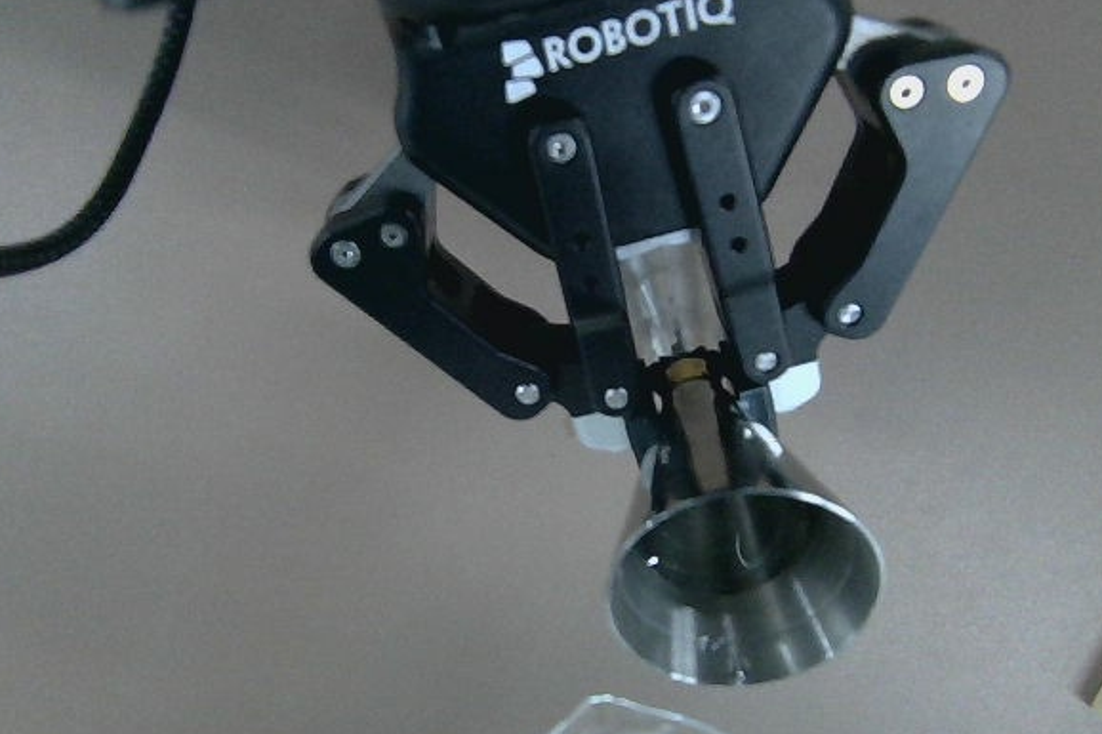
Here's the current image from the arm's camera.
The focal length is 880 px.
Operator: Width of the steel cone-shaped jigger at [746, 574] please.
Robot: roughly 4.5 cm
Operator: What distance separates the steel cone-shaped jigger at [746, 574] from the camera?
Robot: roughly 16.8 cm
